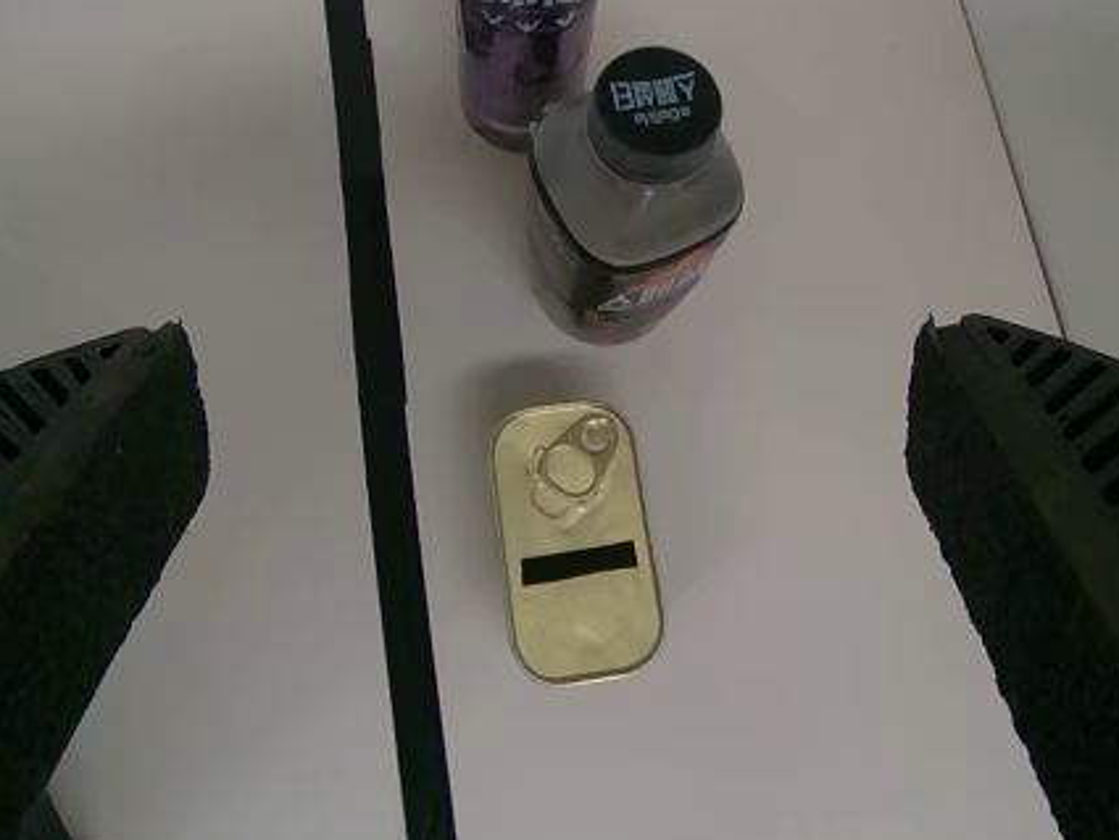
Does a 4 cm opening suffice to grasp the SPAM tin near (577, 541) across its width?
no
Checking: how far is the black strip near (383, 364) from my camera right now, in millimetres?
Around 442 mm.
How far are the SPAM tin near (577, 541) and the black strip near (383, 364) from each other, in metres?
They're about 0.12 m apart.
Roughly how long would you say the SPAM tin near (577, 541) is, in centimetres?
Maybe 10 cm.
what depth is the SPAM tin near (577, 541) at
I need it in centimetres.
Around 38 cm.
